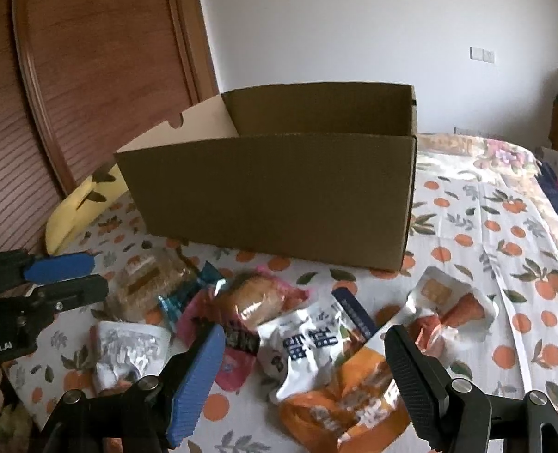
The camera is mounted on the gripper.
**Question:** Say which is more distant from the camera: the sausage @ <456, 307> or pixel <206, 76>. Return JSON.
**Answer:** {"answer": "pixel <206, 76>"}

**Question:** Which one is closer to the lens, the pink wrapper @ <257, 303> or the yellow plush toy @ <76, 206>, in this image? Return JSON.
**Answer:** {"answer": "pink wrapper"}

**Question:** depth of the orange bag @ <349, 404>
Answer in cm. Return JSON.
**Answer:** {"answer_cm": 13.6}

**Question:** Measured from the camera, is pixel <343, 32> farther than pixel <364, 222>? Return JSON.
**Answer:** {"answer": true}

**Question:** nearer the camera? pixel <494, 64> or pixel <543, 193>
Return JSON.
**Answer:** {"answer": "pixel <543, 193>"}

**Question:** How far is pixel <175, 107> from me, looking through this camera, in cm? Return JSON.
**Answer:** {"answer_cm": 106.7}

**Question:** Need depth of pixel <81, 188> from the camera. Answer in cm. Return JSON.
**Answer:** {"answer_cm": 63.2}

